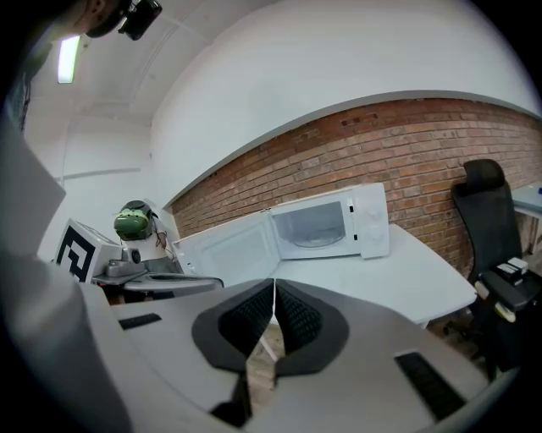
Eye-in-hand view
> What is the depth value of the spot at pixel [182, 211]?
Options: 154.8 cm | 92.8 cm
154.8 cm
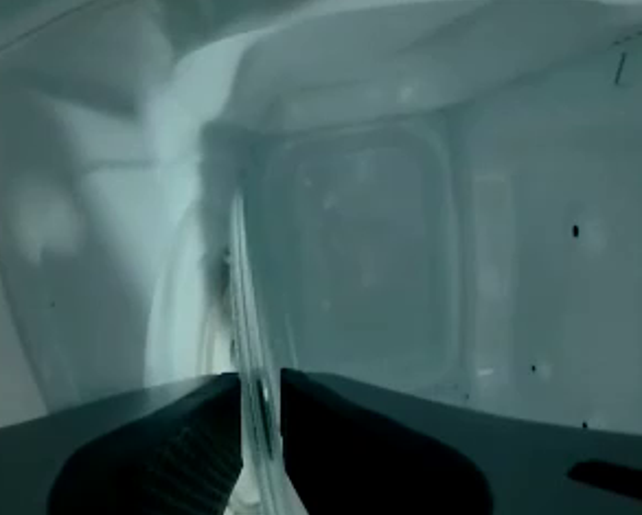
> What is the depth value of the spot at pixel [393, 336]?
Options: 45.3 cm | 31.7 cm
31.7 cm
